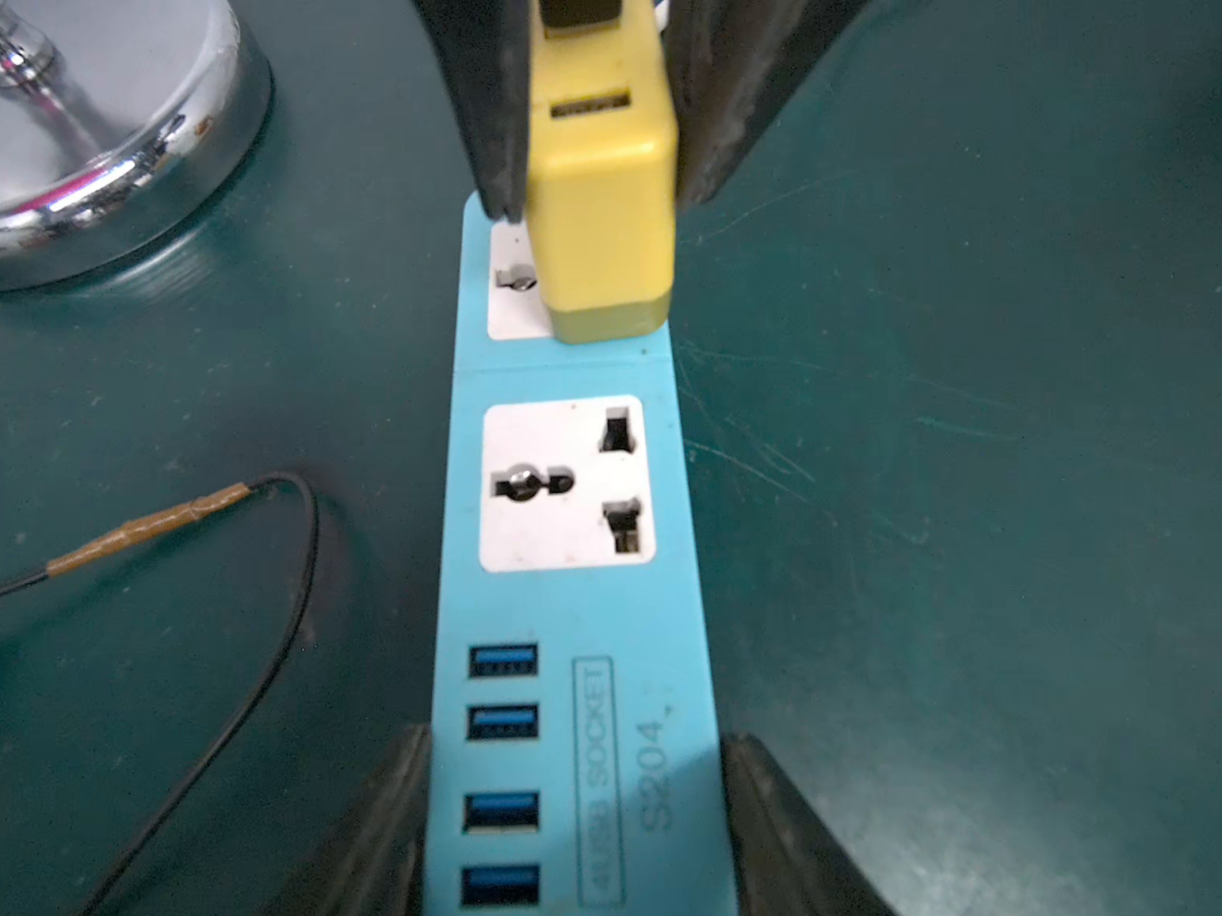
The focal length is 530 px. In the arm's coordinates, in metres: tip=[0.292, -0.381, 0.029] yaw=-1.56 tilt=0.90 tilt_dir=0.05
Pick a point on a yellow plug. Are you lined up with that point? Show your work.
Yellow plug: pixel (601, 208)
Where the gripper would land if lowered vertically: (582, 766)
Offset right in the picture ≈ 0.007 m
Offset up in the picture ≈ 0.073 m
Picture right, in the arm's axes = (cos(yaw), sin(yaw)) = (cos(-1.56), sin(-1.56)) = (0.011, -1.000)
Picture up, in the arm's axes = (-sin(yaw), cos(yaw)) = (1.000, 0.011)
Move = offset right × picture right + offset up × picture up = 0.007 × (0.011, -1.000) + 0.073 × (1.000, 0.011) = (0.073, -0.006) m
Target = tip + move = (0.292, -0.381) + (0.073, -0.006) = (0.365, -0.387) m
Distance to move = √(0.073² + (-0.006)²) = 0.073 m
Lined up (within 0.02 m)? 0.073 ≥ 0.02, so no
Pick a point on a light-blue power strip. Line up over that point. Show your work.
Light-blue power strip: pixel (570, 509)
Where the gripper would land if lowered vertically: (582, 766)
Offset right in the picture ≈ -0.001 m
Offset up in the picture ≈ 0.037 m
Picture right, in the arm's axes = (cos(yaw), sin(yaw)) = (cos(-1.56), sin(-1.56)) = (0.011, -1.000)
Picture up, in the arm's axes = (-sin(yaw), cos(yaw)) = (1.000, 0.011)
Move = offset right × picture right + offset up × picture up = -0.001 × (0.011, -1.000) + 0.037 × (1.000, 0.011) = (0.037, 0.001) m
Target = tip + move = (0.292, -0.381) + (0.037, 0.001) = (0.329, -0.380) m
Distance to move = √(0.037² + 0.001²) = 0.037 m
Lined up already (within 0.02 m)? 0.037 ≥ 0.02, so no
